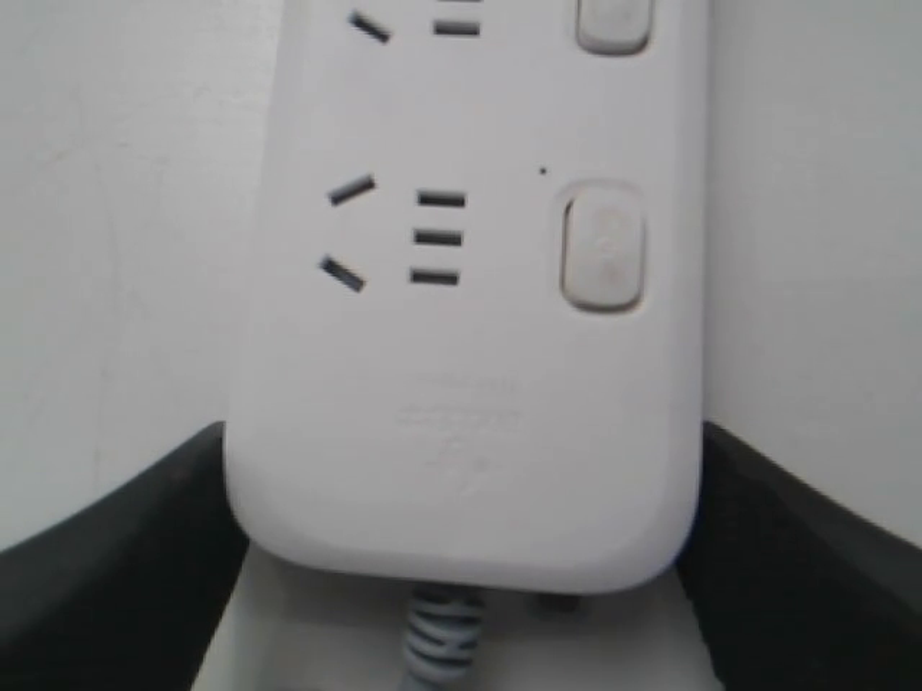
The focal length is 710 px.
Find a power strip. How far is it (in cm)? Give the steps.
Pixel: (461, 434)
Edges: (262, 291), (701, 298)
Span in the image = sqrt((701 - 262)^2 + (298 - 291)^2) = 439 px
True span ≈ 6.6 cm
Distance = focal length * true span / span in the image = 710 * 6.6 / 439 = 10.7 cm
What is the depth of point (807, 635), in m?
0.084
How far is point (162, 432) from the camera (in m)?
0.137
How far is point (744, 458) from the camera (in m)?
0.100
